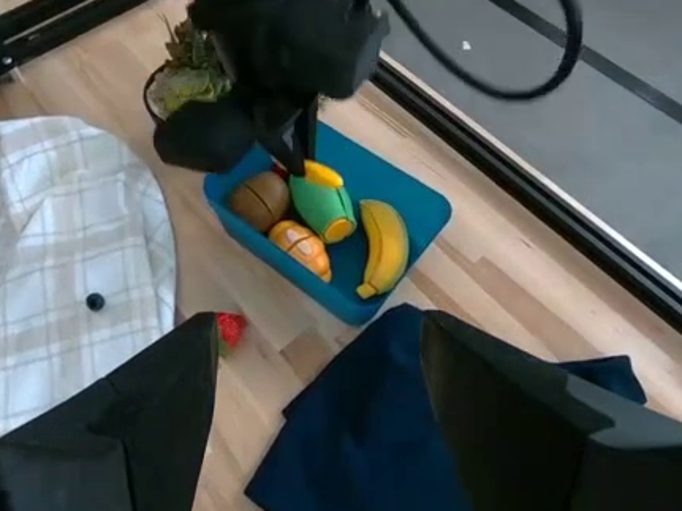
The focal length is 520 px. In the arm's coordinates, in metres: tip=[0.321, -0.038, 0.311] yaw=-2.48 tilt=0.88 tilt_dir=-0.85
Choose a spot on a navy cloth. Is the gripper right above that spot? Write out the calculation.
Navy cloth: pixel (356, 465)
Going straight down, the gripper lands at: (322, 481)
Error right in the image ≈ 0.026 m
Error up in the image ≈ 0.010 m
Image right, in the arm's axes = (cos(yaw), sin(yaw)) = (cos(-2.48), sin(-2.48)) = (-0.789, -0.614)
Image up, in the arm's axes = (-sin(yaw), cos(yaw)) = (0.614, -0.789)
Move = error right × image right + error up × image up = 0.026 × (-0.789, -0.614) + 0.010 × (0.614, -0.789) = (-0.014, -0.024) m
Goal = tip + move = (0.321, -0.038) + (-0.014, -0.024) = (0.307, -0.062) m
Length of the move = √((-0.014)² + (-0.024)²) = 0.028 m
Lined up (within 0.02 m)? 0.028 ≥ 0.02, so no
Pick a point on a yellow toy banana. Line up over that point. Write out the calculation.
Yellow toy banana: pixel (382, 219)
Going straight down, the gripper lands at: (322, 481)
Error right in the image ≈ 0.061 m
Error up in the image ≈ 0.211 m
Image right, in the arm's axes = (cos(yaw), sin(yaw)) = (cos(-2.48), sin(-2.48)) = (-0.789, -0.614)
Image up, in the arm's axes = (-sin(yaw), cos(yaw)) = (0.614, -0.789)
Move = error right × image right + error up × image up = 0.061 × (-0.789, -0.614) + 0.211 × (0.614, -0.789) = (0.081, -0.204) m
Goal = tip + move = (0.321, -0.038) + (0.081, -0.204) = (0.402, -0.242) m
Length of the move = √(0.081² + (-0.204)²) = 0.219 m
Lined up to begin with (within 0.02 m)? 0.219 ≥ 0.02, so no
